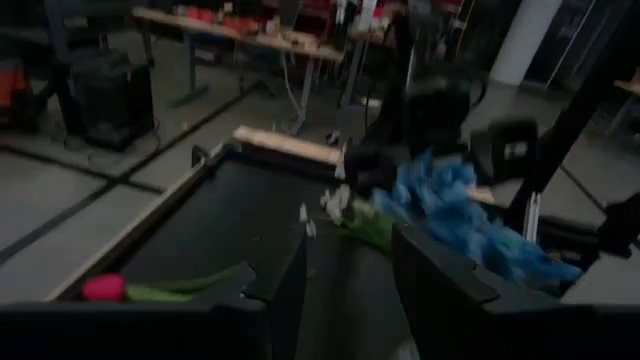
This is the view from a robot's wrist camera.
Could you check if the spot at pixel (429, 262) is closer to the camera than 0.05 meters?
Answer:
No
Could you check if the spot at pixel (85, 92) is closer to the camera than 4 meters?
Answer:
Yes
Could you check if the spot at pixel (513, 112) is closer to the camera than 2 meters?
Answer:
No
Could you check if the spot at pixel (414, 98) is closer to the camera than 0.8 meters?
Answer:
Yes
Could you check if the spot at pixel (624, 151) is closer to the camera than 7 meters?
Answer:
Yes
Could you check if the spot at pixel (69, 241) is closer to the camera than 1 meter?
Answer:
No
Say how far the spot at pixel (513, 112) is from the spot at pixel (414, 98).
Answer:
5.39 meters
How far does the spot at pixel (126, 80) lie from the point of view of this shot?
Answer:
2.20 meters
